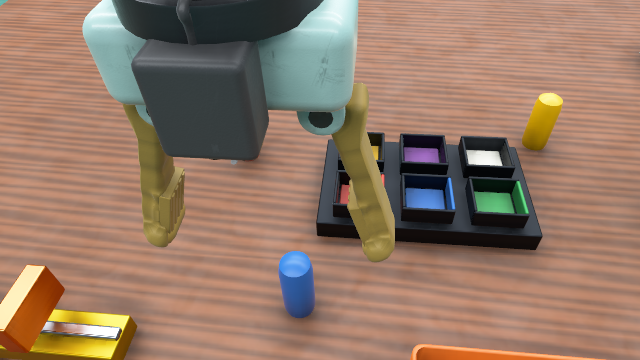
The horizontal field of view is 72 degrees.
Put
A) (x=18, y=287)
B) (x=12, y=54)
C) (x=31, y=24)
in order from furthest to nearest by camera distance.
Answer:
(x=31, y=24) → (x=12, y=54) → (x=18, y=287)

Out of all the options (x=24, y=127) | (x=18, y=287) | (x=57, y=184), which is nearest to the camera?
(x=18, y=287)

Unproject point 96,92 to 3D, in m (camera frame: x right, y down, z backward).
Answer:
(-0.306, -0.120, -0.605)

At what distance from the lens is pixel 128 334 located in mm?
345

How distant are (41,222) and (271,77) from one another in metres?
0.407

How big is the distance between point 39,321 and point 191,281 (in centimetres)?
11.4

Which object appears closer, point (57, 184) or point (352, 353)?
point (352, 353)

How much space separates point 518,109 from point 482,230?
0.227 meters

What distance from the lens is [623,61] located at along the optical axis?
61.4 centimetres

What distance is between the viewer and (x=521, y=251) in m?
0.397

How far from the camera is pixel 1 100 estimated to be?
59.9 cm

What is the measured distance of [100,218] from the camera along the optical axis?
0.443 metres

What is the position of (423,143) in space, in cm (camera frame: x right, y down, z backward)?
(10.9, -3.8, -46.5)

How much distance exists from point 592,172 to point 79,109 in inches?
24.33

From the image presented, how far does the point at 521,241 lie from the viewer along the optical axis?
39.1 cm

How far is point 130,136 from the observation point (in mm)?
534

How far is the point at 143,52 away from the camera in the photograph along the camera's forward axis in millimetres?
121

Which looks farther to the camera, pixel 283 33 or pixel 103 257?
pixel 103 257

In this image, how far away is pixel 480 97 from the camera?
0.565 m

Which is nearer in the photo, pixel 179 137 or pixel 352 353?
pixel 179 137

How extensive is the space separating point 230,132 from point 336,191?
10.96 inches

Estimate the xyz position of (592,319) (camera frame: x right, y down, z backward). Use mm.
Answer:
(216, 111, -350)

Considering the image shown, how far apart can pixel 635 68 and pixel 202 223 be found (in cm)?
60.2
